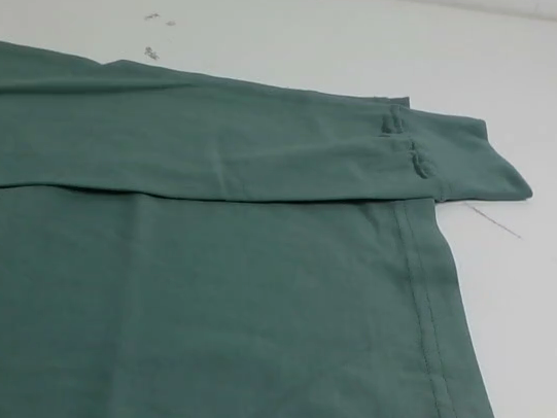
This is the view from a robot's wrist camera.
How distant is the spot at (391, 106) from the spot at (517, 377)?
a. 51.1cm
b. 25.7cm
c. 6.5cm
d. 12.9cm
b
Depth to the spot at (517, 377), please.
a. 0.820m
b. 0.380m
b
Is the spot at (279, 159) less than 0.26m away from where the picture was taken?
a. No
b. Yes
a
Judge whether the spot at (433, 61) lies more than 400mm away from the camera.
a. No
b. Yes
b
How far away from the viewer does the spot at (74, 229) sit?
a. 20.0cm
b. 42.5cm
b
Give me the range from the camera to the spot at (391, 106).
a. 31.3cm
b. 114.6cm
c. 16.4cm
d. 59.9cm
d
